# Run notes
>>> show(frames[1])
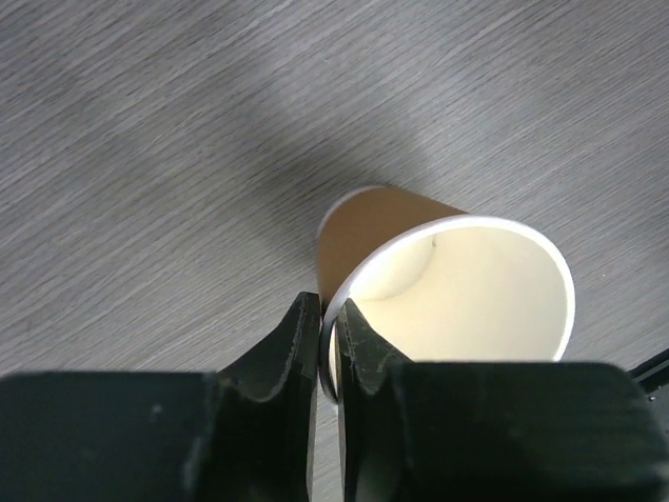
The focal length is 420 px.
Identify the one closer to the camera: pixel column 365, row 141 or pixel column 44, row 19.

pixel column 44, row 19

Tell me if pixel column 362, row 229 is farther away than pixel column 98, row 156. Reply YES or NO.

NO

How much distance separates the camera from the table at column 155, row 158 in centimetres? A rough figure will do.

18cm

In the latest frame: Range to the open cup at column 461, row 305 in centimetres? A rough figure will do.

19cm

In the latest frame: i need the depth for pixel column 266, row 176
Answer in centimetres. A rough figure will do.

19cm

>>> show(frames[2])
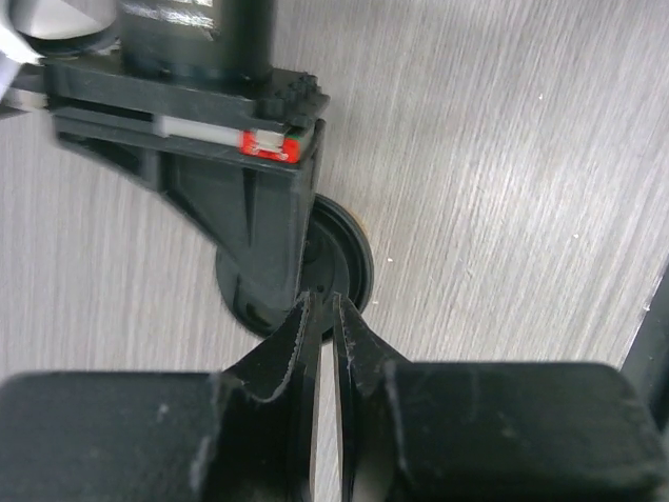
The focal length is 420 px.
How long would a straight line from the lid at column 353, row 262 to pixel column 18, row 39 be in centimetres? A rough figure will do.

17cm

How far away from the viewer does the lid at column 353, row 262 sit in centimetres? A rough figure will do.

21cm

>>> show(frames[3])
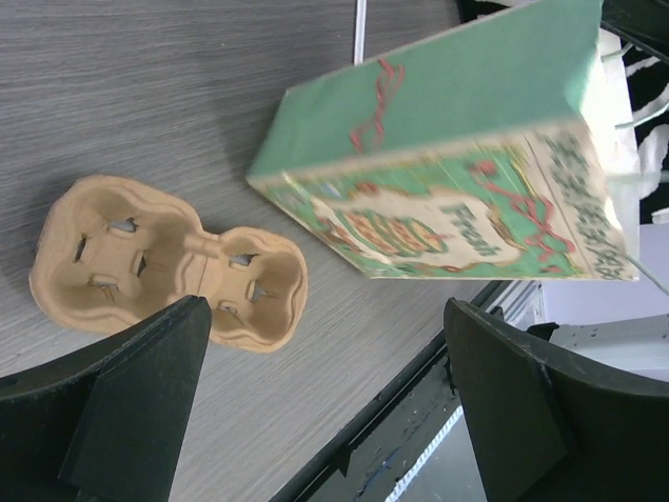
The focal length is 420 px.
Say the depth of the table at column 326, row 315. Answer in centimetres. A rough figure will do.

47cm

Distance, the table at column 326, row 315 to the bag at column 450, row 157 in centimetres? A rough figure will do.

27cm

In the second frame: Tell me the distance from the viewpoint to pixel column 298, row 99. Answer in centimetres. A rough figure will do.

16cm

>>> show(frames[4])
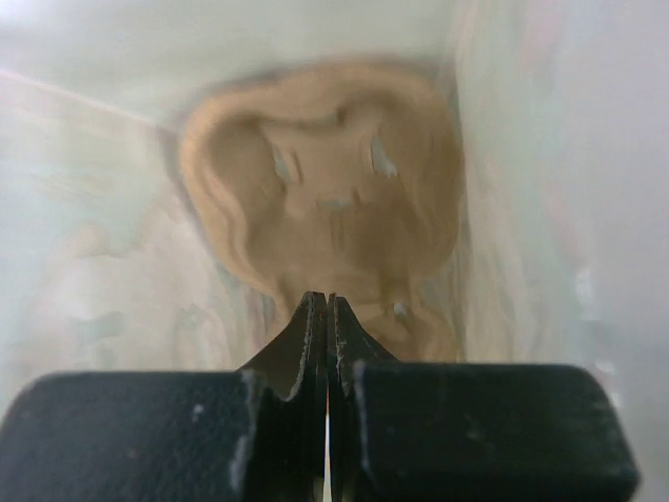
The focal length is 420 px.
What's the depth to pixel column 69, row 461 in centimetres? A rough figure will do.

3cm

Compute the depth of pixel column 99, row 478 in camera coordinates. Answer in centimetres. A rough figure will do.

3cm

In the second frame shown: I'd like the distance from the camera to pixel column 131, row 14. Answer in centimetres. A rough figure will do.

13cm

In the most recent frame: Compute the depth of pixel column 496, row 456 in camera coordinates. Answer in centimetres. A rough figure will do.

3cm

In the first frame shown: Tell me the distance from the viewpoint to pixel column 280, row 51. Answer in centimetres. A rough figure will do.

17cm

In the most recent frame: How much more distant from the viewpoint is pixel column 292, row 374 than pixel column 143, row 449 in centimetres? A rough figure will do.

5cm

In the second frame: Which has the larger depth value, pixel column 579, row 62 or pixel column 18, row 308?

pixel column 18, row 308

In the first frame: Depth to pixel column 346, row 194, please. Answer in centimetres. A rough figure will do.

20cm

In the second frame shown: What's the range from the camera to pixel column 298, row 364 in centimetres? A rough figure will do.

9cm

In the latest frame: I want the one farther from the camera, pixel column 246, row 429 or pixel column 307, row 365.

pixel column 307, row 365

